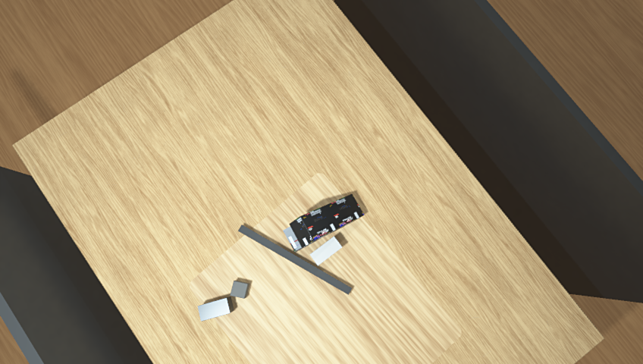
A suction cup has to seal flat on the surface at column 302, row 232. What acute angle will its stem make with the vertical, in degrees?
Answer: Roughly 49 degrees
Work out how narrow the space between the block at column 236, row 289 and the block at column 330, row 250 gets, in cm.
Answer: Roughly 14.5 cm
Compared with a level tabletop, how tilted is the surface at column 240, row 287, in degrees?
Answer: Roughly 1 degree
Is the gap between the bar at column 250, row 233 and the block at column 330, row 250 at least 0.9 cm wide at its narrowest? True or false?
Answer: False
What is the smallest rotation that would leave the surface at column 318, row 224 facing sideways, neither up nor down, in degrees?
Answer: Roughly 49 degrees
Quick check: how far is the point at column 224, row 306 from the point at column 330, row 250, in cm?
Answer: Roughly 24.7 cm
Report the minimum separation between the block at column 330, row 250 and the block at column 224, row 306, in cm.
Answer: Roughly 19.4 cm
